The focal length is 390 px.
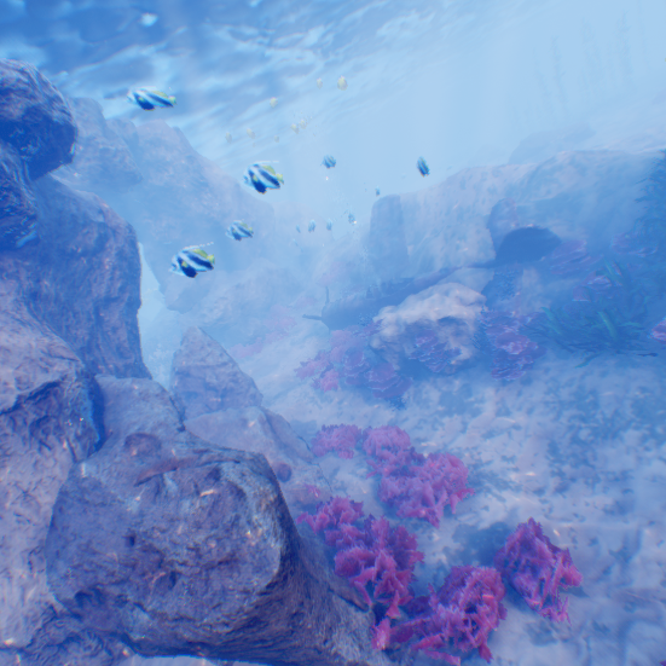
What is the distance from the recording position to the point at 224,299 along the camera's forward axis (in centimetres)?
2232

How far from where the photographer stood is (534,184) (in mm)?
15662

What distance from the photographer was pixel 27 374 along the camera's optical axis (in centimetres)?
679

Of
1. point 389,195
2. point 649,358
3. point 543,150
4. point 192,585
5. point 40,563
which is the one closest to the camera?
point 192,585

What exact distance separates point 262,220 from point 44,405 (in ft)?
78.8

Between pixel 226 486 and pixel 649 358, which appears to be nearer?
pixel 226 486

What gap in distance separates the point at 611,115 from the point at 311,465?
133 ft

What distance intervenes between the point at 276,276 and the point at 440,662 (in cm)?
2275

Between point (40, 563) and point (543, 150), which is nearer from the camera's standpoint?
point (40, 563)

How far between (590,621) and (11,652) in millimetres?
8504

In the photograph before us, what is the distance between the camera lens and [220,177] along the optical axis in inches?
950

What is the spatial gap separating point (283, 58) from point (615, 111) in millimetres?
30463

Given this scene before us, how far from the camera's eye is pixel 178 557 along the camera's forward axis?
520 centimetres

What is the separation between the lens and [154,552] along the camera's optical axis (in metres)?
5.35

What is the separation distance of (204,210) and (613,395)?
69.6 ft

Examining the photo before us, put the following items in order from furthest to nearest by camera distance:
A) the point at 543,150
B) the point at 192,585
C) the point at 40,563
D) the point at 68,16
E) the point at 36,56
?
the point at 543,150 > the point at 36,56 > the point at 68,16 > the point at 40,563 > the point at 192,585

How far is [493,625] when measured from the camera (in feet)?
18.1

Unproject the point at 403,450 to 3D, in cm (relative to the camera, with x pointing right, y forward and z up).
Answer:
(187, 1042, -316)

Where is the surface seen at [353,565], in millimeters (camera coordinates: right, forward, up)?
(333, 6407, -3862)

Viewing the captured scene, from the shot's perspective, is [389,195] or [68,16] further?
[389,195]

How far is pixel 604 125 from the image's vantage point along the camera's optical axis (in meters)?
31.3

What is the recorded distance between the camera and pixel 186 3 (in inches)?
495

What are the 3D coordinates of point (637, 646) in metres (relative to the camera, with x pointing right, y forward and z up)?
(3.79, 4.89, -3.91)
